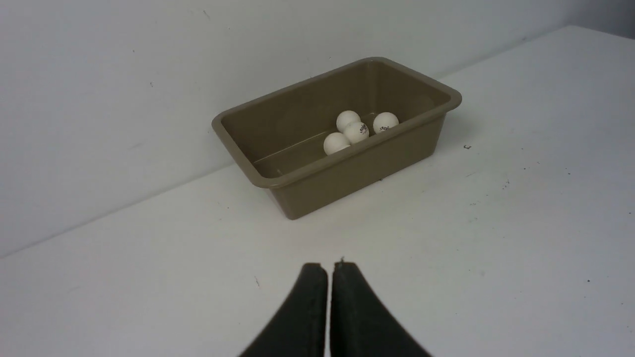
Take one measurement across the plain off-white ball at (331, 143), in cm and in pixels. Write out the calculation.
Physical size ≈ 3.7 cm
Edge pixels: (323, 147), (346, 137)
Size in pixels = √((346 − 323)² + (147 − 137)²) = 25 px
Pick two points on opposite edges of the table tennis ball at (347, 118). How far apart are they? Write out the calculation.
Physical size ≈ 3.8 cm
Edge pixels: (336, 126), (356, 113)
Size in pixels = √((356 − 336)² + (126 − 113)²) = 24 px
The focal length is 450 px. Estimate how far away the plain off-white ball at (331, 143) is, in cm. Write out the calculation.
Distance = focal length × physical size / size in pixels = 450 × 3.7 / 25 = 66.6 cm
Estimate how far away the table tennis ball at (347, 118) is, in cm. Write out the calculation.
Distance = focal length × physical size / size in pixels = 450 × 3.8 / 24 = 71.2 cm
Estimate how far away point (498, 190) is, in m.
0.568
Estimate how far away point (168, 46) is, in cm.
59.6
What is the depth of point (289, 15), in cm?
65.2
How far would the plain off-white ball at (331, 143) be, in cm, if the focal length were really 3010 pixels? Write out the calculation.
Distance = focal length × physical size / size in pixels = 3010 × 3.7 / 25 = 445.5 cm
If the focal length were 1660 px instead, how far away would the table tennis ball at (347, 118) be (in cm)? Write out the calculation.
Distance = focal length × physical size / size in pixels = 1660 × 3.8 / 24 = 262.8 cm
